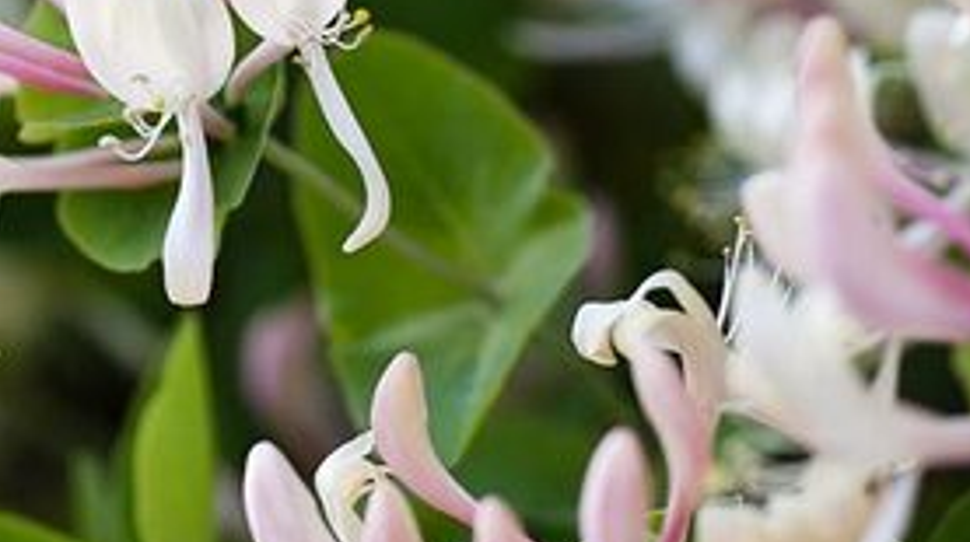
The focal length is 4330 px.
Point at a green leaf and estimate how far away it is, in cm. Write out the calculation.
Location: (435, 232)
Opposite edges: (400, 36), (467, 445)
Apparent span = sqrt((467 - 400)^2 + (445 - 36)^2) = 414 px
Actual span: about 3.6 cm
Distance from the camera = focal length * actual span / apparent span = 4330 * 3.6 / 414 = 37.7 cm
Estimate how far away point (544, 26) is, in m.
0.51
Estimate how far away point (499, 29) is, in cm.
50.0
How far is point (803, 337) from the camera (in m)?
0.30
